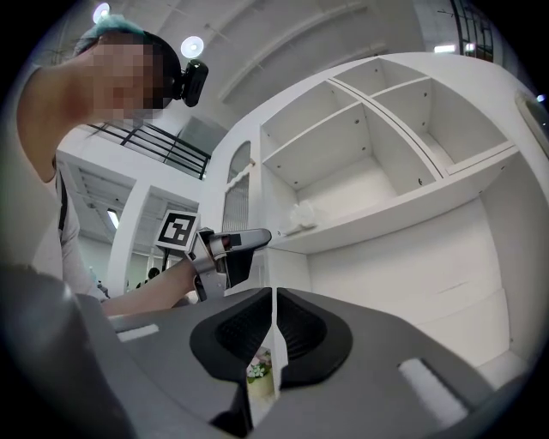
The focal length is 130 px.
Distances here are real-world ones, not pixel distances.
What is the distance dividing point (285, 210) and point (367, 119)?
1.387ft

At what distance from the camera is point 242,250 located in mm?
213

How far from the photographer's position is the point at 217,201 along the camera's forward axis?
1.419 meters

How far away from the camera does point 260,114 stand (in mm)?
1453

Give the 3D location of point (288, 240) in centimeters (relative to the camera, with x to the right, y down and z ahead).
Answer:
(3.3, 4.8, 29.6)

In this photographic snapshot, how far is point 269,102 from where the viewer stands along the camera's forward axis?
1428 millimetres

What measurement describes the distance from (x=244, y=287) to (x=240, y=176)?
0.492 meters

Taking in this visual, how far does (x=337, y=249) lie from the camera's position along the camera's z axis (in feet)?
1.418

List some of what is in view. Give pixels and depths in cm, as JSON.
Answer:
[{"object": "pack", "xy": [302, 217], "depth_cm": 26.5}]

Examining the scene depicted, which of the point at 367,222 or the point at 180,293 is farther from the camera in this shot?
the point at 367,222

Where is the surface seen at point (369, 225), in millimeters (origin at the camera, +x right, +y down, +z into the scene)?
(202, 11, 240)

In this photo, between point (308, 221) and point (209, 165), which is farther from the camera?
point (209, 165)

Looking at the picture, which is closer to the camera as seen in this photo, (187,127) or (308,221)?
(308,221)

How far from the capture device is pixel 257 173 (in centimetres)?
44.4

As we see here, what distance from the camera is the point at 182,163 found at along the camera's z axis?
2.256 m

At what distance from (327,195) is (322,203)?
0.042 meters

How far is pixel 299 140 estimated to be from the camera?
0.388 m

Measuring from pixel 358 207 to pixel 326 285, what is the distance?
0.306 metres
